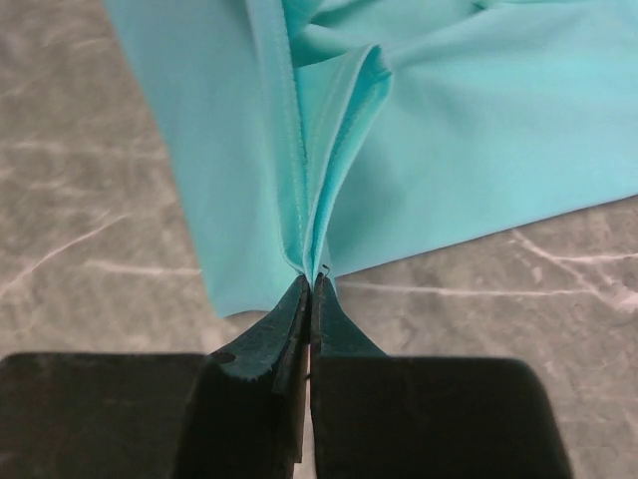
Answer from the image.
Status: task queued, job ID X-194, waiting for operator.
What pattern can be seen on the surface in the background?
It has pale, vein-like streaks running across it, like marble.

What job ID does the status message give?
X-194

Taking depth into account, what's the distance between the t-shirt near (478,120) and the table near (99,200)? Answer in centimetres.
25.3 cm

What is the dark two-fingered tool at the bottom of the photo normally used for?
It is used for gripping and holding objects.

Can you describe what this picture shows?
A dark two-fingered gripper is pinching a fold of turquoise fabric that lies on a grey-brown, marble-like surface.

